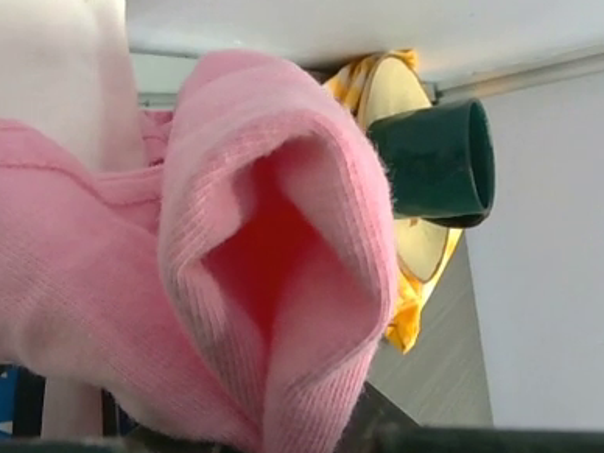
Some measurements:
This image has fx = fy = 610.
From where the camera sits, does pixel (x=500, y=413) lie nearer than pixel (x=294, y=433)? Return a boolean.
False
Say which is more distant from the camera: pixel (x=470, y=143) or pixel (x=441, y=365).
Pixel (x=441, y=365) lies farther out.
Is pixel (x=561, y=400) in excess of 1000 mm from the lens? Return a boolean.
False
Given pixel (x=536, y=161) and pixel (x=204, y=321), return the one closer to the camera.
Looks like pixel (x=204, y=321).
